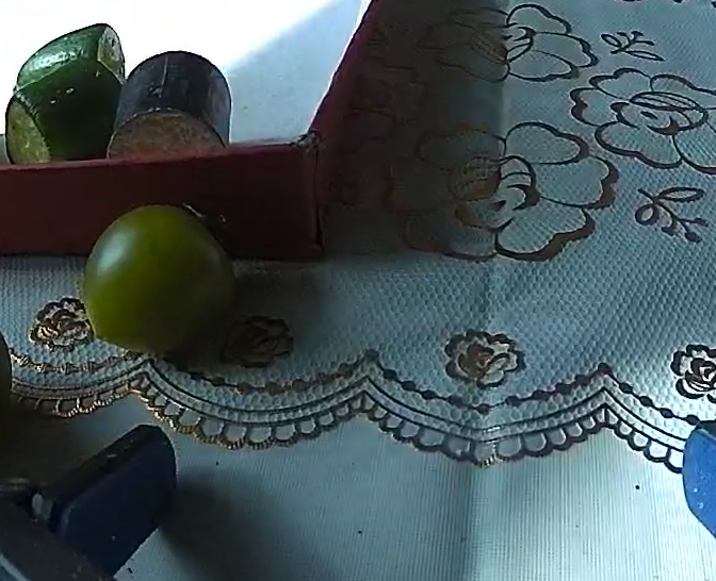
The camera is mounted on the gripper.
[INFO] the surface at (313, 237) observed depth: 204 mm
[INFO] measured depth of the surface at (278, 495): 157 mm
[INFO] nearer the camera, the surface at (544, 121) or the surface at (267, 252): The surface at (267, 252)
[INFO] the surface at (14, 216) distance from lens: 203 mm
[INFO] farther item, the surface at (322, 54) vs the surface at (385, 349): The surface at (322, 54)
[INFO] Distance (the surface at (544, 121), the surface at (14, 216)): 165 mm
